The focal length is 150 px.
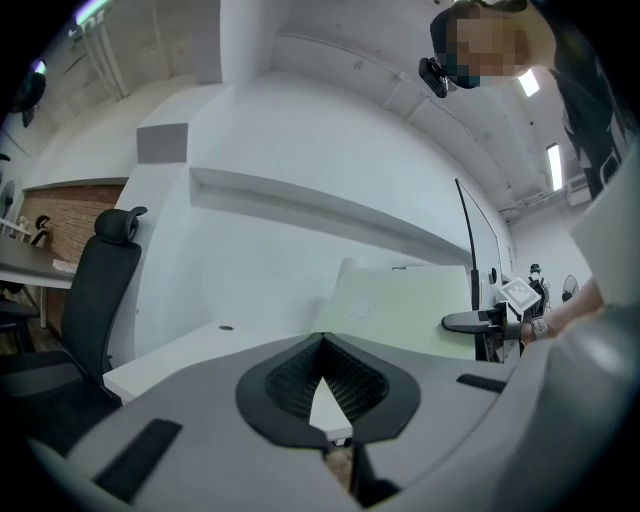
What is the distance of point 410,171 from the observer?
110.7cm

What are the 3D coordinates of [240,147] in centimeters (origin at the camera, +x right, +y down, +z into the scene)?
(-45.3, -61.3, 68.8)

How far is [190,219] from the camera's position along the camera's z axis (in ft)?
2.23

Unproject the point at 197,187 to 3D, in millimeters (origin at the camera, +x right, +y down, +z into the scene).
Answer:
(-735, -408, 710)

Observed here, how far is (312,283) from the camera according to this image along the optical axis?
2.674ft

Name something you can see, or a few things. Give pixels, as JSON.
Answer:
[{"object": "folder", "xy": [411, 305]}]

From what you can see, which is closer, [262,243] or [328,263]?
[262,243]

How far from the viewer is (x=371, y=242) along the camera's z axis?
992mm

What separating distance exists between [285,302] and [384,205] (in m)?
0.82

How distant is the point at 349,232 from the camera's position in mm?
956

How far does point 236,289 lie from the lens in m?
0.69

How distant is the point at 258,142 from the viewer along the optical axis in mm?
727

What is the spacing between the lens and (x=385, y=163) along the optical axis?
1.01m

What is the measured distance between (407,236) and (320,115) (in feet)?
3.93

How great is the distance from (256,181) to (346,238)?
620mm

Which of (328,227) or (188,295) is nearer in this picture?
(188,295)

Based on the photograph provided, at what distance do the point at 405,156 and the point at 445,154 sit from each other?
1290mm

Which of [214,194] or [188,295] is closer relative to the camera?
[188,295]
